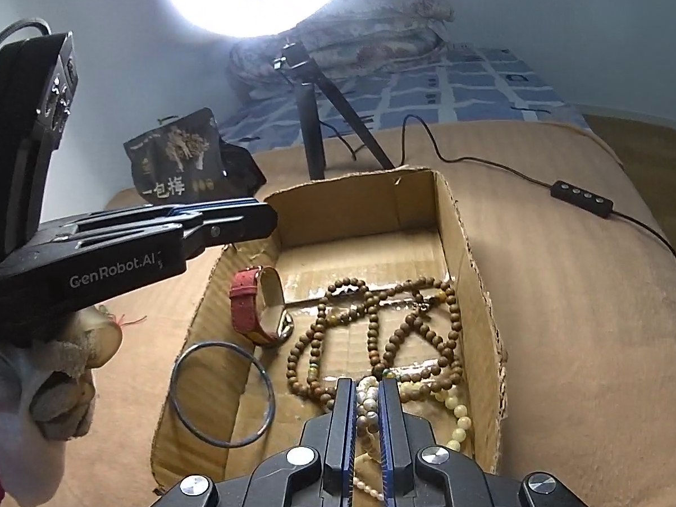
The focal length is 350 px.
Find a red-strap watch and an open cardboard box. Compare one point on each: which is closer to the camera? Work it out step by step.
Red-strap watch: pixel (255, 305), depth ≈ 22.3 cm
Open cardboard box: pixel (475, 288), depth ≈ 18.4 cm
Comparison: 18.4 < 22.3
Closer: open cardboard box
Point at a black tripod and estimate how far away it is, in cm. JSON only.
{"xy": [311, 116], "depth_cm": 33.3}
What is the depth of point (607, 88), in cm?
109.5
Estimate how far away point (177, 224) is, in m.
0.120
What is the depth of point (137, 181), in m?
0.471
